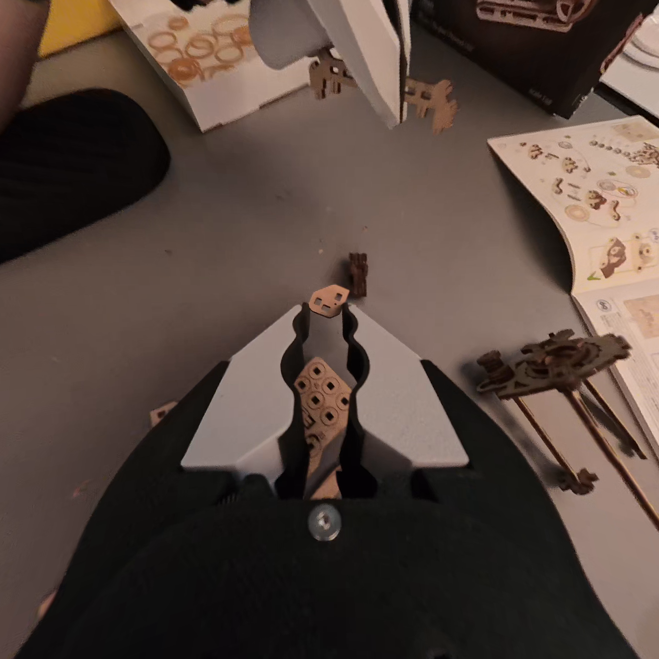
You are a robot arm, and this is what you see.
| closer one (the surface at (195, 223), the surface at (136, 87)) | The surface at (195, 223) |
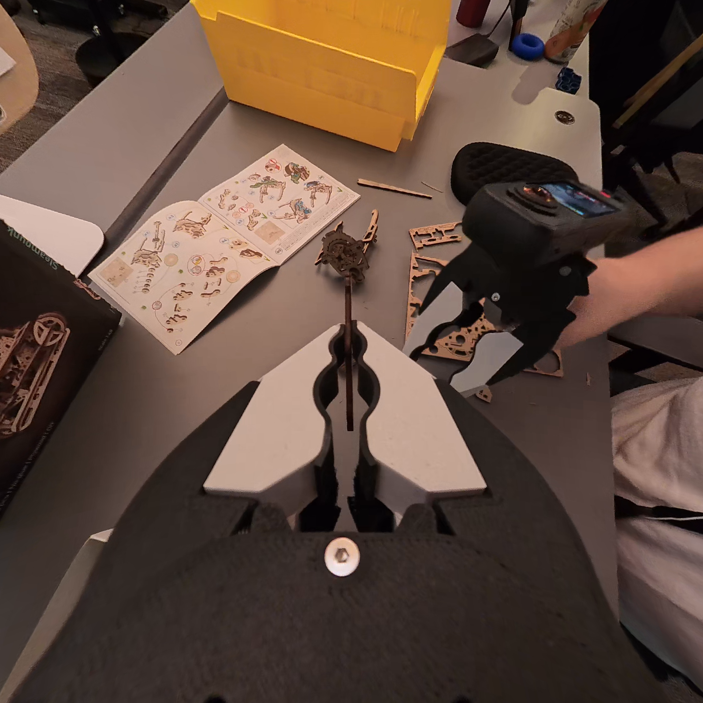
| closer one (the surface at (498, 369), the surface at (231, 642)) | The surface at (231, 642) |
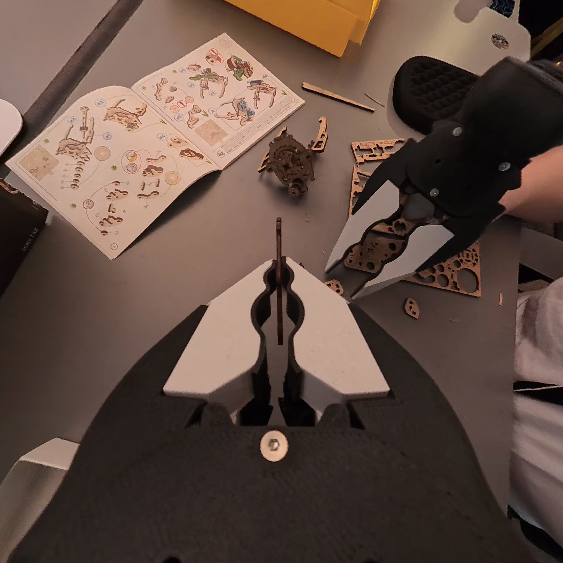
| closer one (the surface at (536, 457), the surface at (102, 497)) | The surface at (102, 497) |
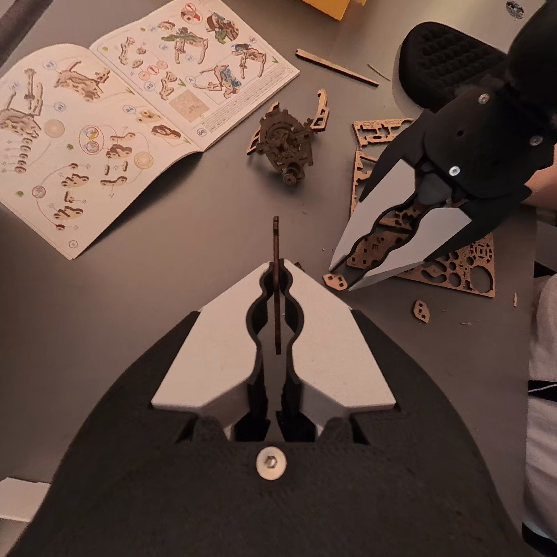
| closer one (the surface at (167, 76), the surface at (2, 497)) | The surface at (2, 497) |
